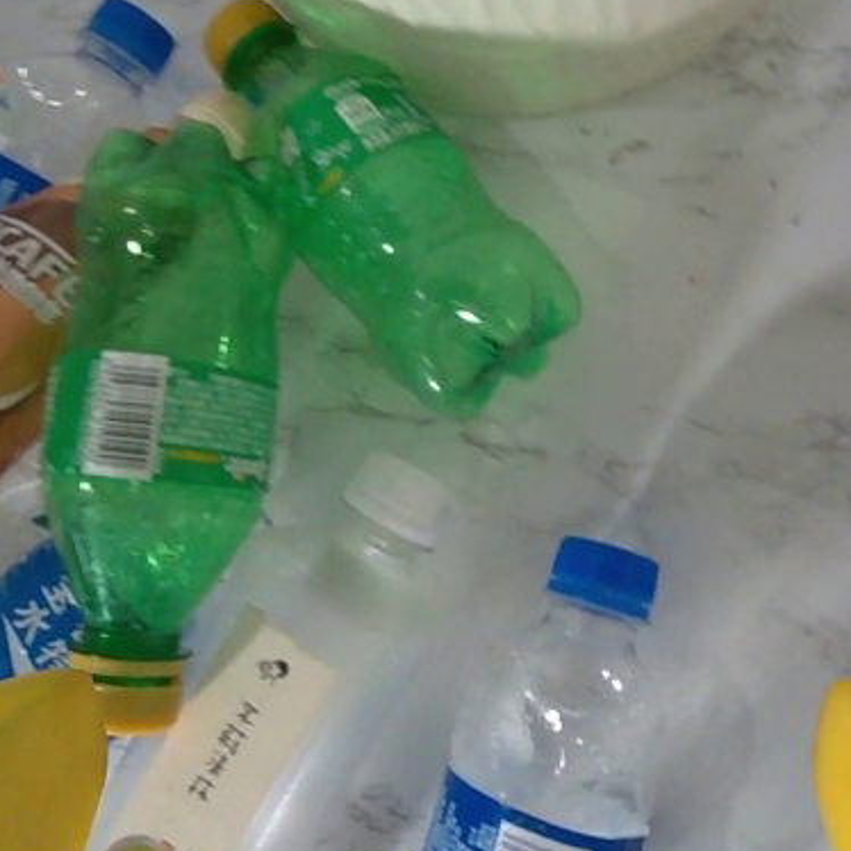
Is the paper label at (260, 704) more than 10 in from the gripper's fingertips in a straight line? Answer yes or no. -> No.
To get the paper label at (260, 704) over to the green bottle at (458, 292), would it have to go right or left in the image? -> Right.
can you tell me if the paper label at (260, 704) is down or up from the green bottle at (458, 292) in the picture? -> Down.
